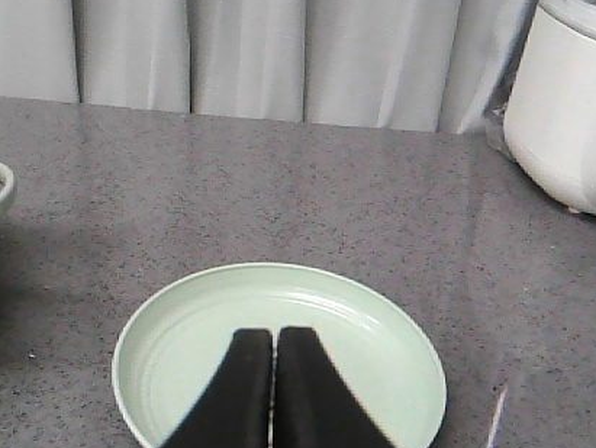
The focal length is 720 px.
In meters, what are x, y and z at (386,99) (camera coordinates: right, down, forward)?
(0.100, -0.139, 0.797)

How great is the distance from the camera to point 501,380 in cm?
48.0

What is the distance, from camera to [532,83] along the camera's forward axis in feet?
2.238

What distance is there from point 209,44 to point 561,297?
44.5cm

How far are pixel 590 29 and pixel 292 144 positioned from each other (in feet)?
0.998

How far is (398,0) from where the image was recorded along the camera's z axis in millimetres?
744

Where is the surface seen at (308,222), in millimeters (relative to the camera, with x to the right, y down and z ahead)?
(10, -1, 625)

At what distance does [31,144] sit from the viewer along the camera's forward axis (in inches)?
27.54

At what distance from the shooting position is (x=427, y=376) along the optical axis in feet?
1.437

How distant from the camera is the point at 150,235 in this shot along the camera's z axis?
1.911 feet

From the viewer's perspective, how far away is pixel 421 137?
2.637ft

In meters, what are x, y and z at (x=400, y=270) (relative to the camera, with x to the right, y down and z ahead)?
(0.083, 0.037, 0.577)

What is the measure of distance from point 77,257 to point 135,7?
32.4 centimetres

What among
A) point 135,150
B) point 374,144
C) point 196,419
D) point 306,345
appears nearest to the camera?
point 196,419

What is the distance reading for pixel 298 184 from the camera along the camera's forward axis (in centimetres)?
68.2

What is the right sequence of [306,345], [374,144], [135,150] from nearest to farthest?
[306,345] → [135,150] → [374,144]

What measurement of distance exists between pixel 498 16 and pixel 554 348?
38.6 cm

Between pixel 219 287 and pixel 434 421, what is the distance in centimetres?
17.3

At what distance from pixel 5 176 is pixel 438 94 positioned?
523mm

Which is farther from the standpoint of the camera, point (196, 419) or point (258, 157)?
point (258, 157)

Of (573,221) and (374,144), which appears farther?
(374,144)

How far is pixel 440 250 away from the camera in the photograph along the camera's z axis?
0.608 meters

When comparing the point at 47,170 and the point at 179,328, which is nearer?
the point at 179,328
